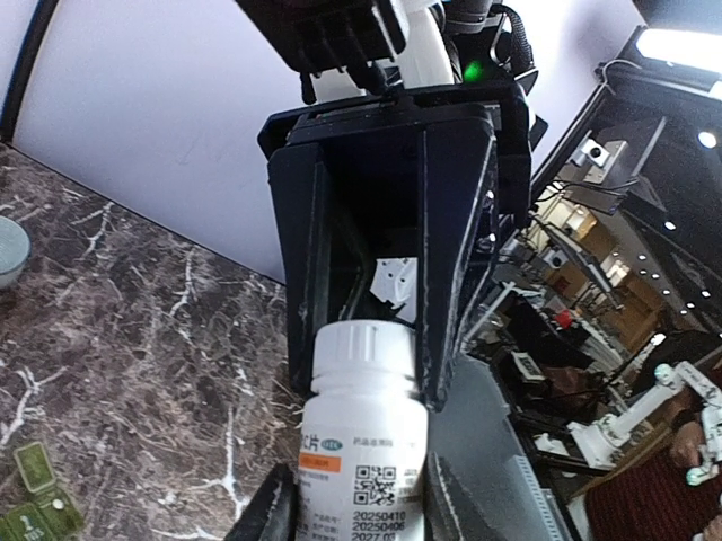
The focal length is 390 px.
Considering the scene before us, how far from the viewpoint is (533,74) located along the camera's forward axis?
0.21 metres

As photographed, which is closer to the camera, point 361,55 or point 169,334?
point 361,55

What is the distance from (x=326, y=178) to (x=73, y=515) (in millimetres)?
330

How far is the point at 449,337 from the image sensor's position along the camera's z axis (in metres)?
0.10

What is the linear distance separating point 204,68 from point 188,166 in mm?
182

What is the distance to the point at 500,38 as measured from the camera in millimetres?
193

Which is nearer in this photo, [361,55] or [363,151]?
[361,55]

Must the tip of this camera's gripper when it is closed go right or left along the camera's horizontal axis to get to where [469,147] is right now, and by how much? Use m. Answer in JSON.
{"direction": "right", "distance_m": 0.031}

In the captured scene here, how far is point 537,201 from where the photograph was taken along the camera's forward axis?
0.75m

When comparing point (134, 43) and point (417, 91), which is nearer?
point (417, 91)

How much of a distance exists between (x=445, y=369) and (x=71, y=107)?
0.79m

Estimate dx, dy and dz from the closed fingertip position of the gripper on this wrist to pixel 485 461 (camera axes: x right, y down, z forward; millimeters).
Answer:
(240, 288, 521)

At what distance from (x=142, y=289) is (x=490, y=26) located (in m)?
0.50

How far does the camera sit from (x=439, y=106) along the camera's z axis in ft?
0.40

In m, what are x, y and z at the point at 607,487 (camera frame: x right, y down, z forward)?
(0.655, 0.551, 0.733)

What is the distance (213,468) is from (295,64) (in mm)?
379

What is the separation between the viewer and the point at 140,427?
0.33 m

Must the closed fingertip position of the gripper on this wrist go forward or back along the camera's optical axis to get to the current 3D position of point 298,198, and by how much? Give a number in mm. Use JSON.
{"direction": "forward", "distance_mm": 25}

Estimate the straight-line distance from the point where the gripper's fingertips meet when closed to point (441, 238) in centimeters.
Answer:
6.6

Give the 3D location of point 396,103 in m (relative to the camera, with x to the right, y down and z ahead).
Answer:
(0.015, -0.058, 0.123)

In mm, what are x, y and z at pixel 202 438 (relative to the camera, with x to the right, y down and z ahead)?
(-158, 177, 364)

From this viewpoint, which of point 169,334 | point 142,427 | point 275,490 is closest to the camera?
point 275,490

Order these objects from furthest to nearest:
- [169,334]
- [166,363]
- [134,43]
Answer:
[134,43] > [169,334] > [166,363]

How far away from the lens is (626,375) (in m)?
2.75

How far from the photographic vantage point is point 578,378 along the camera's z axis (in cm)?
347.5

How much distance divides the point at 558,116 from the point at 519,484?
0.73 meters

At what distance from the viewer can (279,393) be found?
0.49m
